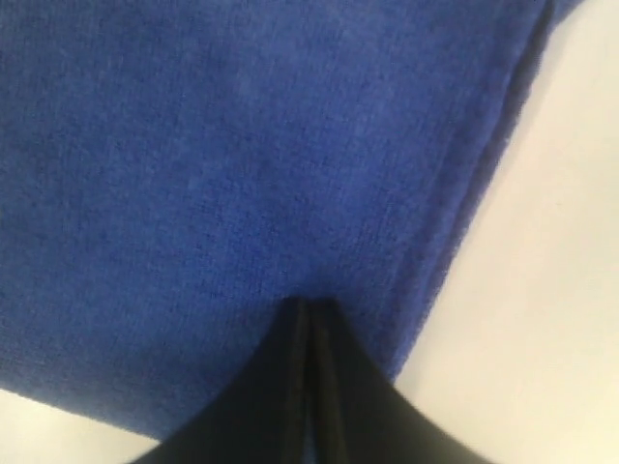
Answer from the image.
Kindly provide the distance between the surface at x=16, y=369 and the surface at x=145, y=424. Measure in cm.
roughly 3.6 cm
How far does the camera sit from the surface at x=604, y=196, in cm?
roughly 9.9 cm
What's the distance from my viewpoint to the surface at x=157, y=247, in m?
roughly 0.113 m
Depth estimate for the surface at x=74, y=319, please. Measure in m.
roughly 0.119 m
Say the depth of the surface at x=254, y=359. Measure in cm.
roughly 8.7 cm
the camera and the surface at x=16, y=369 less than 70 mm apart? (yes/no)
no
